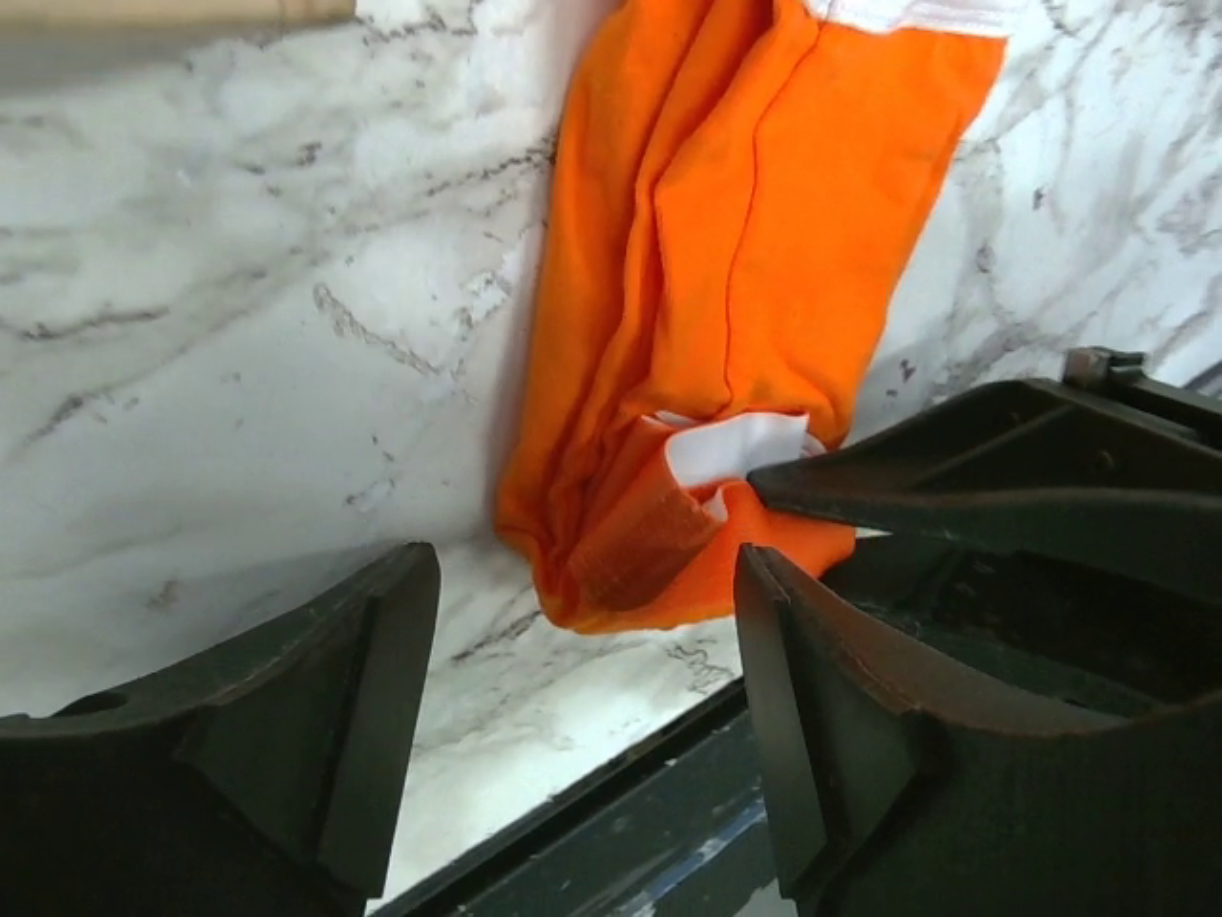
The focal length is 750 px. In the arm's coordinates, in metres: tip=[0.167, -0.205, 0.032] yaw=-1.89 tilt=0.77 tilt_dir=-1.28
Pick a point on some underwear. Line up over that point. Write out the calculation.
Underwear: pixel (743, 287)
Spot straight below the gripper: (564, 548)
Error right in the picture ≈ 0.048 m
Error up in the picture ≈ 0.046 m
Picture right, in the arm's axes = (cos(yaw), sin(yaw)) = (cos(-1.89), sin(-1.89)) = (-0.314, -0.949)
Picture up, in the arm's axes = (-sin(yaw), cos(yaw)) = (0.949, -0.314)
Move = error right × picture right + error up × picture up = 0.048 × (-0.314, -0.949) + 0.046 × (0.949, -0.314) = (0.029, -0.060) m
Goal = tip + move = (0.167, -0.205) + (0.029, -0.060) = (0.196, -0.265) m
Distance to move = √(0.029² + (-0.060)²) = 0.067 m
Already lined up (within 0.02 m)? 0.067 ≥ 0.02, so no
